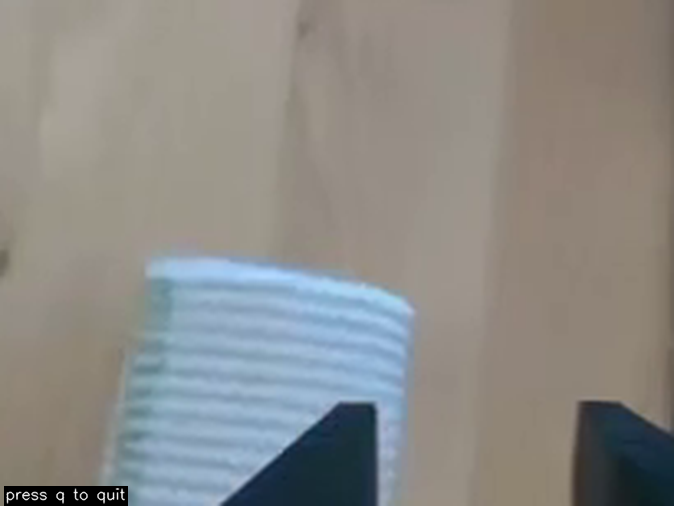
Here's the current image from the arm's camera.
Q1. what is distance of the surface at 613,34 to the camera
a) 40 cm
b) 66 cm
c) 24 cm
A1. c

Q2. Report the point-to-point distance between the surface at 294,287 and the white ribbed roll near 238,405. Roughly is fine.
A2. 2 cm

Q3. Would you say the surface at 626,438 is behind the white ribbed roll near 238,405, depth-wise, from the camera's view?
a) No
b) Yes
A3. a

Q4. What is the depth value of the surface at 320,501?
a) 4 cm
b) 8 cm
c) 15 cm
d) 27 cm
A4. b

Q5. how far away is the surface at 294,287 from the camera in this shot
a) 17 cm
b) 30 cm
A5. a

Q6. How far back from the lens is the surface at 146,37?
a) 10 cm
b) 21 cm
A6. b

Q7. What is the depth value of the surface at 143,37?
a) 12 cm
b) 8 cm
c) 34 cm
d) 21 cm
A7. d

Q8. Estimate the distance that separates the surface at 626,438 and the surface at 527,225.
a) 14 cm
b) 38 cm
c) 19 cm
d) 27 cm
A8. a

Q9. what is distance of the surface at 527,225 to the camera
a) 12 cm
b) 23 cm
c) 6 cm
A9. b

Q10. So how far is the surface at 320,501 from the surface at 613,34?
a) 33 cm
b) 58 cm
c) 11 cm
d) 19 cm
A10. d

